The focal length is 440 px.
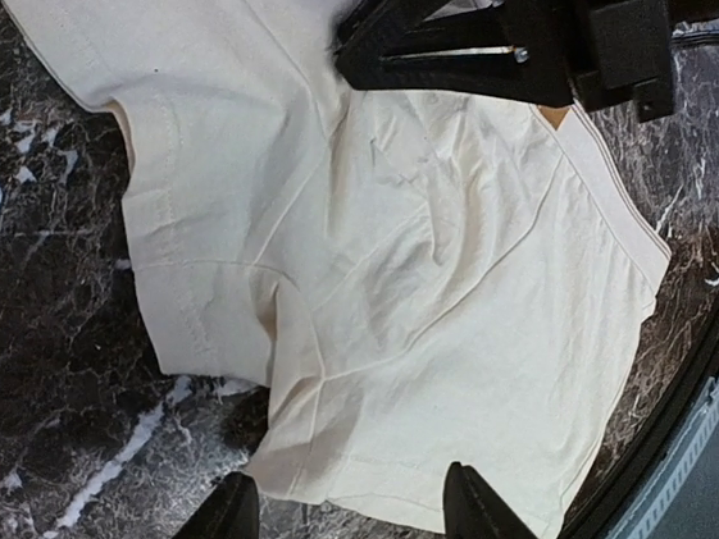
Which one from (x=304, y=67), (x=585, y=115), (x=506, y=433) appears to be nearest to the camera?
(x=304, y=67)

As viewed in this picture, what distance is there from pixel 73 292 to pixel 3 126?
2.53 inches

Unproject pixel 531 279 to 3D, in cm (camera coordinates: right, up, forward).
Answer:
(7.9, -0.5, 19.3)

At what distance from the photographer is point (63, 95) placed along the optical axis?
118mm

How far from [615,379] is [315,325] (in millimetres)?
193

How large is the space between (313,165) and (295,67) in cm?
3.8

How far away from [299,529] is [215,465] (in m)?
0.05

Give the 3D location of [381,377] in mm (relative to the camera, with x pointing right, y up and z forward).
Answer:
(8, -39, 157)

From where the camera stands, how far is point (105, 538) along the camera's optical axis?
12.4 cm

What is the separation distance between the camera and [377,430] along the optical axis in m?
0.16

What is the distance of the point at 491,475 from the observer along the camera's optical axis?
7.50 inches

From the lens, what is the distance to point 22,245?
0.376 ft

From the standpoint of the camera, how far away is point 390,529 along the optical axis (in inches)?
6.75

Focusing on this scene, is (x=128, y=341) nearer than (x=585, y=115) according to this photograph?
Yes

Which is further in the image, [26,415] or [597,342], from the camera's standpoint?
[597,342]

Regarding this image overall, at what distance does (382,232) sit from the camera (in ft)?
0.53

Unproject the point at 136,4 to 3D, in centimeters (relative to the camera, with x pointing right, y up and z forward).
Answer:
(-8.1, 9.7, 12.6)

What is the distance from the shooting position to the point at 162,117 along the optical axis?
0.13 meters

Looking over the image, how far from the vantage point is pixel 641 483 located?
261 millimetres

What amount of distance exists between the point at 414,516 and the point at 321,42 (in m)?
0.20

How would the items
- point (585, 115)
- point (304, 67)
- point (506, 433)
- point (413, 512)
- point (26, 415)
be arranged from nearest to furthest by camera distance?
1. point (26, 415)
2. point (304, 67)
3. point (413, 512)
4. point (506, 433)
5. point (585, 115)

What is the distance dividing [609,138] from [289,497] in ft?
0.84

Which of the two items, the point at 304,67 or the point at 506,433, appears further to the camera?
the point at 506,433
